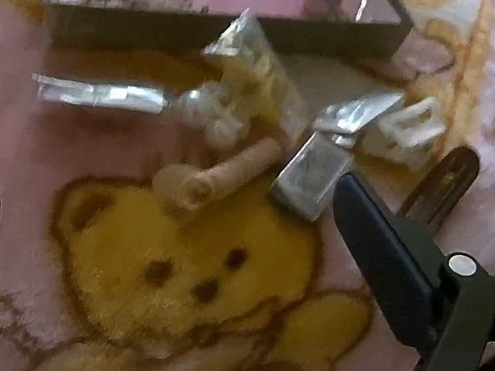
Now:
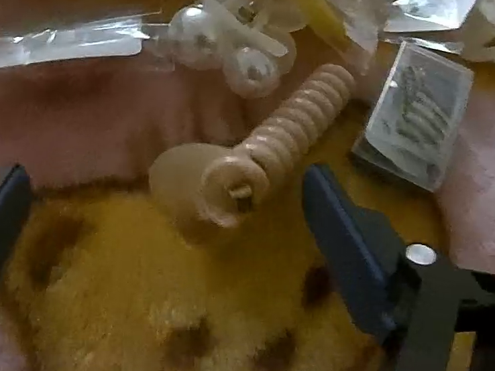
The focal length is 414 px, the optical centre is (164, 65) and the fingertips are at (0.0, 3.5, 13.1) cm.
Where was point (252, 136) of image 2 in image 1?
[214, 168]
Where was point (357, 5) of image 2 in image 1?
[295, 108]
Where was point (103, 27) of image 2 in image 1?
[139, 92]
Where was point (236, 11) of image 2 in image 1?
[218, 99]
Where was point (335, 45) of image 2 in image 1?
[274, 128]
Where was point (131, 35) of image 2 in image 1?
[155, 101]
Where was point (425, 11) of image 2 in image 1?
[340, 117]
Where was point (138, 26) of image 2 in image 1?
[160, 96]
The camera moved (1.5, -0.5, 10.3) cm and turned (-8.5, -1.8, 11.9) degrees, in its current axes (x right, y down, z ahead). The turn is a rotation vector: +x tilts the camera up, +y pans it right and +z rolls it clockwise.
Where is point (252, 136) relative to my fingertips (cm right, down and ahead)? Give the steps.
In image 1: (214, 168)
Lens distortion: too large to triangulate
Depth by eye ≈ 12.0 cm
Right of the camera = (x − centre x) × depth / focal length = (252 − 164) × 12.0 / 414 = 2.6 cm
Down from the camera = (y − centre y) × depth / focal length = (136 − 65) × 12.0 / 414 = 2.1 cm
From the fingertips = (right, down, depth) − fingertips = (2.6, 2.1, 12.0) − (0.0, 3.5, 13.1) = (2.6, -1.4, -1.1) cm
Between the fingers? maybe
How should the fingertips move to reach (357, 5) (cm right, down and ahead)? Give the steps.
In image 1: (295, 108)
Lens distortion: too large to triangulate
Depth by eye ≈ 15.3 cm
Right of the camera ≈ 7.8 cm
Down from the camera ≈ -2.4 cm
From the fingertips = (right, down, depth) − fingertips = (7.8, -2.4, 15.3) − (0.0, 3.5, 13.1) = (7.8, -5.9, 2.2) cm
Between the fingers? no
